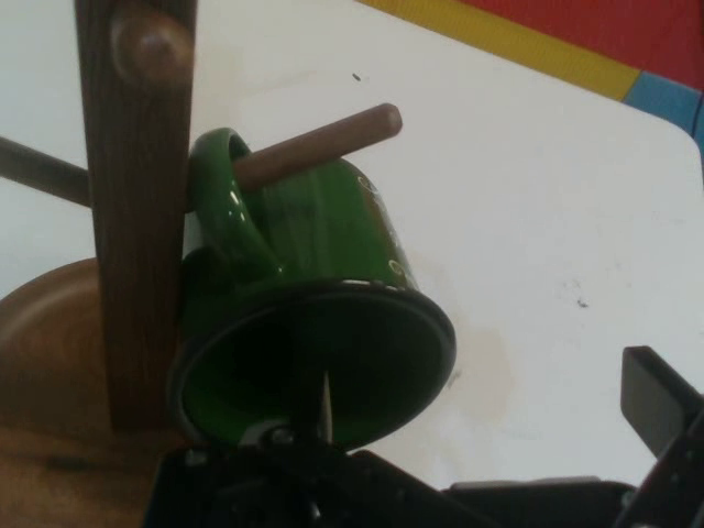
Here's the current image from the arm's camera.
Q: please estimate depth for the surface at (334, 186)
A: The surface at (334, 186) sits about 8.7 in away.
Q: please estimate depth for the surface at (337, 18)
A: The surface at (337, 18) sits about 20.3 in away.
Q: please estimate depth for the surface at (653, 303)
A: The surface at (653, 303) sits about 15.8 in away.
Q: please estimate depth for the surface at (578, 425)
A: The surface at (578, 425) sits about 13.2 in away.
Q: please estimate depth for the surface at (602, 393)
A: The surface at (602, 393) sits about 13.9 in away.
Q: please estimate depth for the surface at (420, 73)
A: The surface at (420, 73) sits about 19.6 in away.
